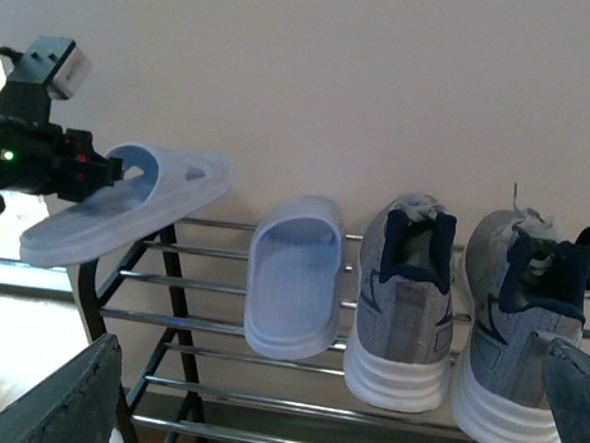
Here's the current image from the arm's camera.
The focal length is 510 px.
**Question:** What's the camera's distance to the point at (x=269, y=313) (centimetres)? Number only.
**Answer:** 45.4

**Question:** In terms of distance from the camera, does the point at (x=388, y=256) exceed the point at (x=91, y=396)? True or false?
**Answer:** true

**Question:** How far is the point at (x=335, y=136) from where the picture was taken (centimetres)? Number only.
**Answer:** 57.8

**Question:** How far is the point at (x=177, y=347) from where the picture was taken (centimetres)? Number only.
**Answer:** 70.2

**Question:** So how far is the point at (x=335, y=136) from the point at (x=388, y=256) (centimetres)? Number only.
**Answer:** 22.2

